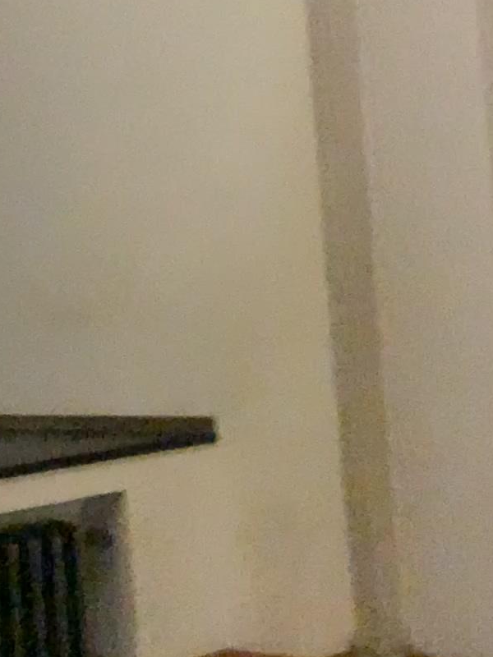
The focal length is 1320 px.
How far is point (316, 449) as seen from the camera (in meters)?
4.03

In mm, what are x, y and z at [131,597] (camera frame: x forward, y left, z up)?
(4045, 347, -805)

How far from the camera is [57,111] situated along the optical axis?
14.3 feet

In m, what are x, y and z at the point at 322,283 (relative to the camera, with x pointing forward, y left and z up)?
(4.00, -0.23, 0.14)

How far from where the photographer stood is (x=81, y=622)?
159 inches

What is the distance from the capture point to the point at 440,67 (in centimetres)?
371

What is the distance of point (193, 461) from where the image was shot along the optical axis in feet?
13.4

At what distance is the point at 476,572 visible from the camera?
12.7 feet

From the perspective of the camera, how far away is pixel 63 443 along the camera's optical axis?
4.10 m

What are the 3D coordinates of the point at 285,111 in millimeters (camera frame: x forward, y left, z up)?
(3938, -118, 653)

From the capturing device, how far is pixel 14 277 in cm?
452

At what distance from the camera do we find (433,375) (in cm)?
388
